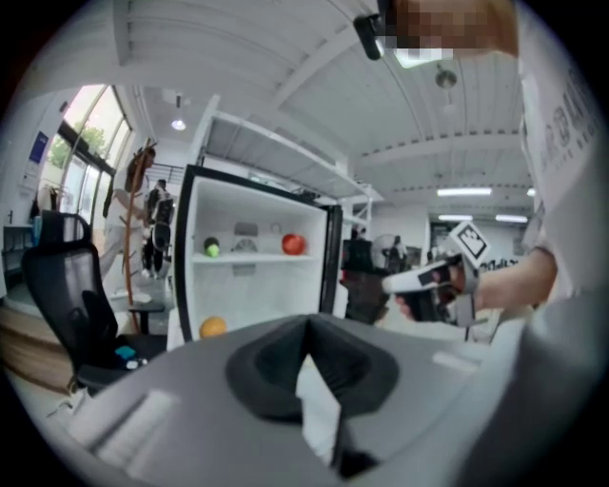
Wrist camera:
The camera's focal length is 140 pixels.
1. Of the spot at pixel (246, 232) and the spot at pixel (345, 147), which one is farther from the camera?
The spot at pixel (345, 147) lies farther out.
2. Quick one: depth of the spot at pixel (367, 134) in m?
Its depth is about 1.80 metres.
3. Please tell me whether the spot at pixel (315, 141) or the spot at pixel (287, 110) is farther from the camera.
The farther one is the spot at pixel (315, 141).
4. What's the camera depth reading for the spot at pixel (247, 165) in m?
It's 1.28 metres away.
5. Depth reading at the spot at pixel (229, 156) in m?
About 1.11 metres.
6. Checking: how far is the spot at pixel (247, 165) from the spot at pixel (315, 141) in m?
1.14 metres
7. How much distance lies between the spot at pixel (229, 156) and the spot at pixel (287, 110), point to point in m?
Somewhere around 0.99 metres.
